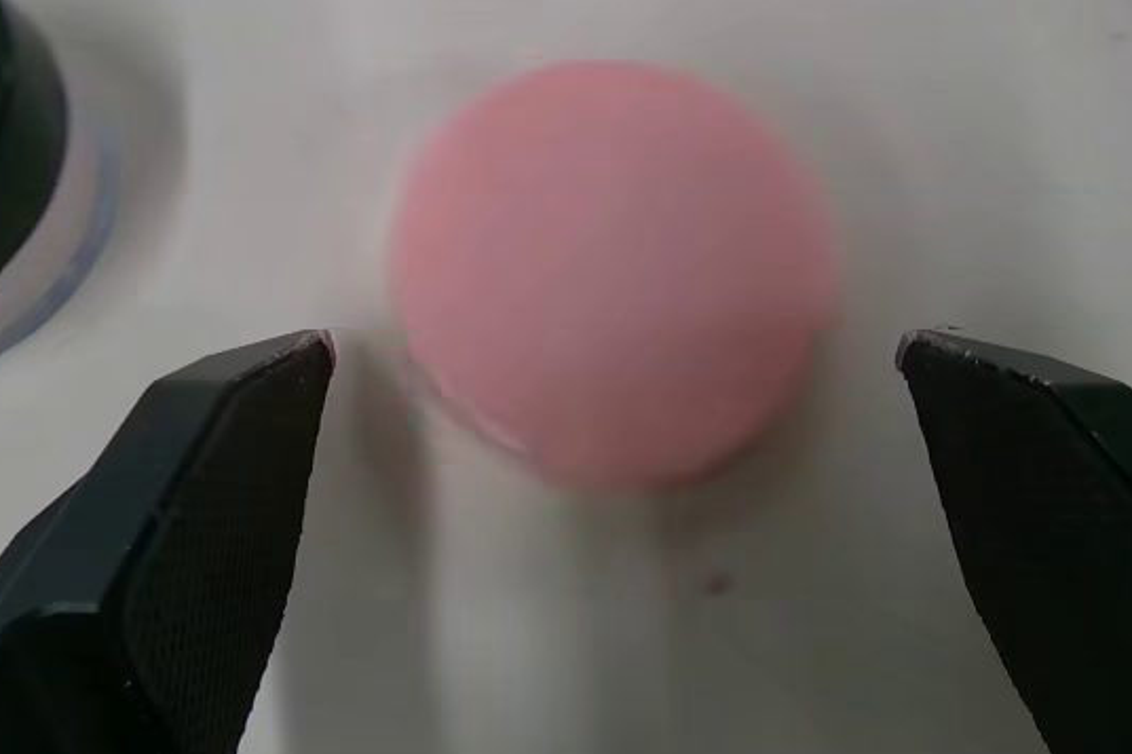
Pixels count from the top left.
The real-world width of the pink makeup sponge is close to two inches.
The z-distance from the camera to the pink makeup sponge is four inches.
